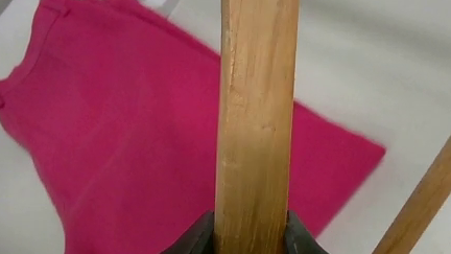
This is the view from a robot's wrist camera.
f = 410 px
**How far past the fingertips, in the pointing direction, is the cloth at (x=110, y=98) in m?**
0.294

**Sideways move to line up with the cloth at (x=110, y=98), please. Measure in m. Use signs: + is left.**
0.178

